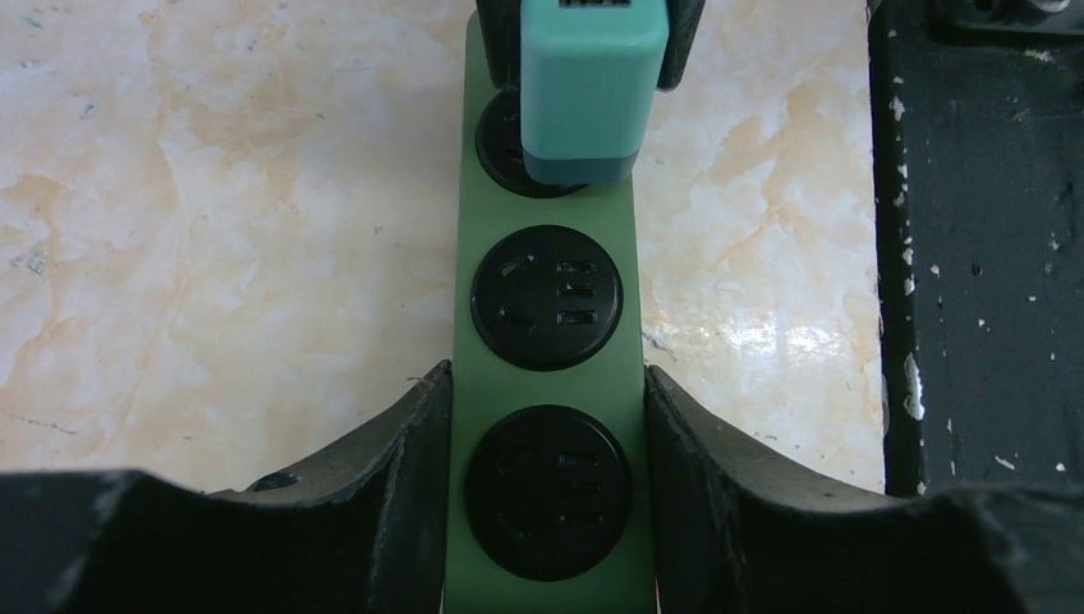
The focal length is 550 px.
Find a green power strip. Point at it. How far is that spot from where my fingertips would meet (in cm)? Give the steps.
Where the fingertips would meet: at (551, 379), depth ≈ 14.9 cm
Green power strip: at (596, 386), depth ≈ 12.9 cm
Forward = object depth - fingertip depth = 12.9 - 14.9 = -2.0 cm
Right of the fingertips ≈ 1.1 cm
Down from the fingertips ≈ -0.1 cm
Straight-line distance = √(forward² + right² + down²) = √((-2.0)² + 1.1² + (-0.1)²) = 2.3 cm
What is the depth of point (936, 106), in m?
0.183
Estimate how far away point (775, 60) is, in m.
0.193
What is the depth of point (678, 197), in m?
0.177
